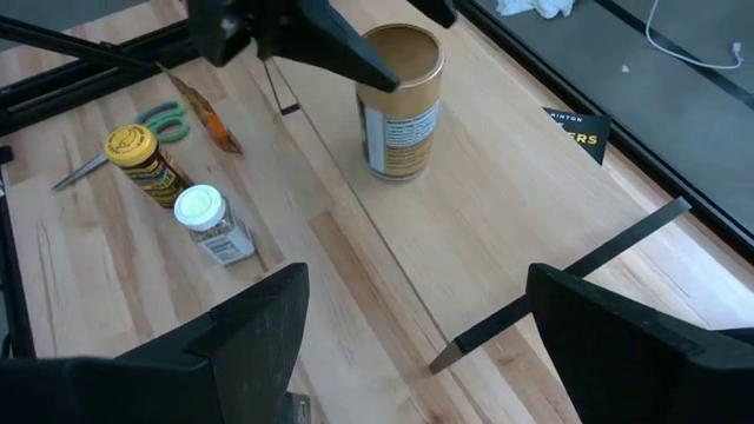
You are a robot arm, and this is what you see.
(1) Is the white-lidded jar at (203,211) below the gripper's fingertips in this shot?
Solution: no
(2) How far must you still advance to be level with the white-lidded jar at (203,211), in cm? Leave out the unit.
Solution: 24.0
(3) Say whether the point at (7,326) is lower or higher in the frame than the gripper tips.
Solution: lower
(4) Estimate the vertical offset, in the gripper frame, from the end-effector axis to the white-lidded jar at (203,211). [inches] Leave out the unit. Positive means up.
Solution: -2.7
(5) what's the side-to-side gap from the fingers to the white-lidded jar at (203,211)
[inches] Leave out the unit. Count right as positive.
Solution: -7.1
